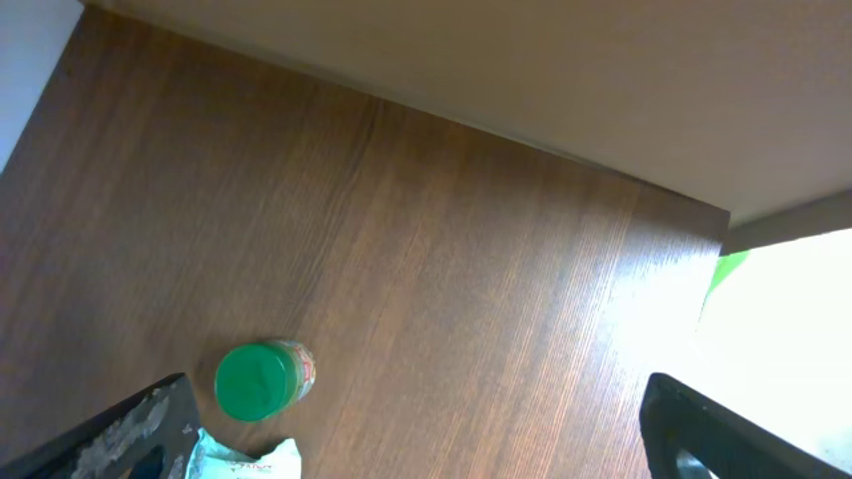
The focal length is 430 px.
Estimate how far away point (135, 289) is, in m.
0.483
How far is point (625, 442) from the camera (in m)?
0.422
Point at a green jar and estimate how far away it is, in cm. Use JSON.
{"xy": [268, 370], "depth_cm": 37.3}
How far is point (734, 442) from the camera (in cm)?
6.5
